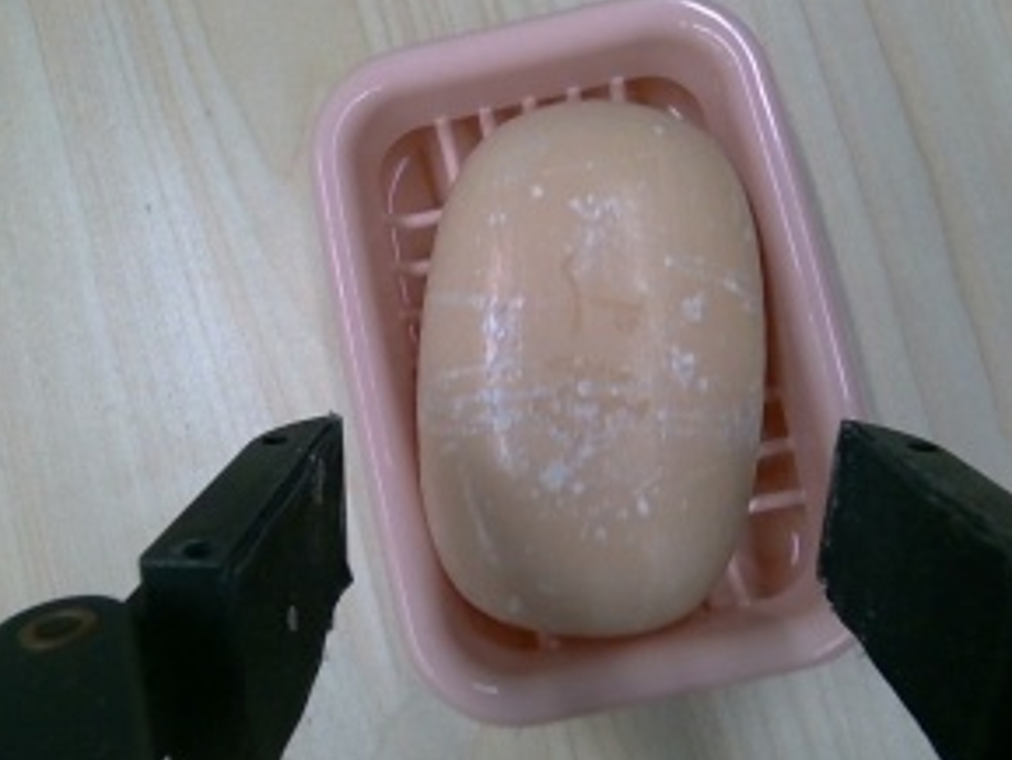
1. Is the soap bar over 8.8 centimetres wide?
a. No
b. Yes
a.
2. The pink dish at pixel (x=656, y=50) won't move. To reach it, does the soap bar go up or down in the image?
a. up
b. down
a.
